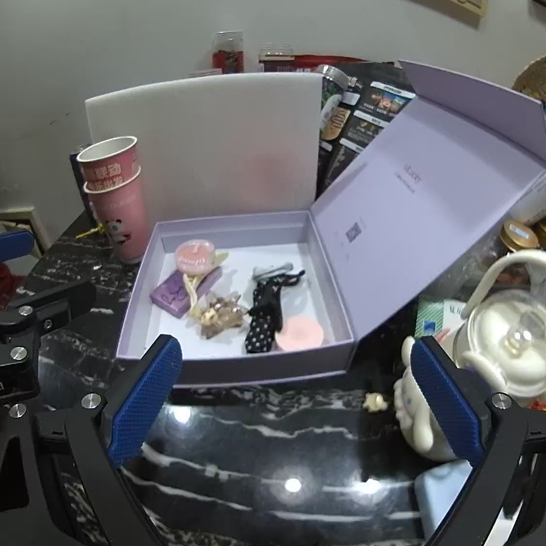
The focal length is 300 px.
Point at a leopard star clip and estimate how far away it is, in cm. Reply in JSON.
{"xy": [220, 314], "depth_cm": 30.5}
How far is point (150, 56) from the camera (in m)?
0.474
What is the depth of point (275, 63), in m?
0.407
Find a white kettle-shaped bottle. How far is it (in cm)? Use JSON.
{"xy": [520, 327], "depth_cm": 13.9}
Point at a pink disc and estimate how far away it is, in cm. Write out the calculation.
Position in the image: (301, 331)
Edges: (276, 335), (323, 330)
Size in the image = √((323 - 276)² + (335 - 330)²) = 47 px
Physical size ≈ 4.9 cm
Depth = focal length × physical size / size in the image = 300 × 4.9 / 47 = 31.3 cm
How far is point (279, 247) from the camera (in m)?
0.442
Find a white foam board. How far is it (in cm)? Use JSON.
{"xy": [211, 144], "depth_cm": 35.6}
